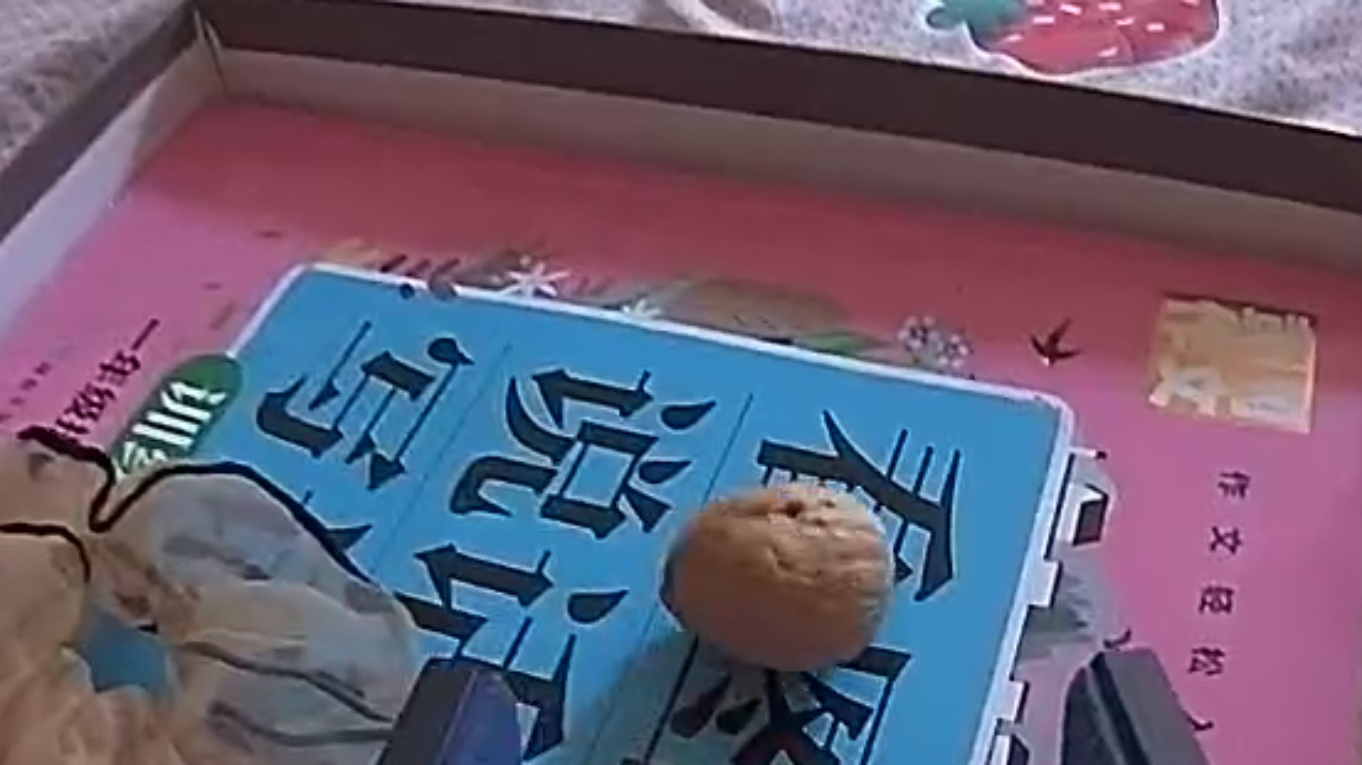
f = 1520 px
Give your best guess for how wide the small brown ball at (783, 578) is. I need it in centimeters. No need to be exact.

Just about 3 centimeters.

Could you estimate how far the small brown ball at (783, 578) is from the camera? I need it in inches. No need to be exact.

It's roughly 9 inches from the lens.

